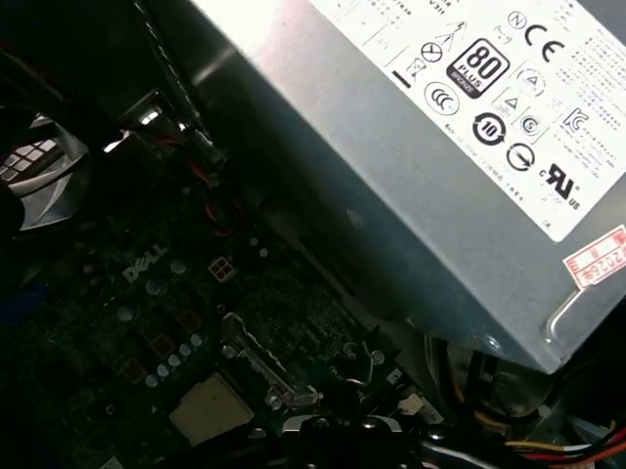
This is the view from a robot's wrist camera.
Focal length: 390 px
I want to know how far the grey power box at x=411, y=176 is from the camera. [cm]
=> Approximately 7.5cm.
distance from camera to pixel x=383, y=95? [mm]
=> Depth: 77mm.
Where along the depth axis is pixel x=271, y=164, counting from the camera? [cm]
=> Roughly 14.2cm.
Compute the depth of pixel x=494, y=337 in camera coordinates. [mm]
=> Around 81mm.
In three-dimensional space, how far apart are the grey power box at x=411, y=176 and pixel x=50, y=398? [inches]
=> Around 8.6in, point to point.
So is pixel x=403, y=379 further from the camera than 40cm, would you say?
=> no
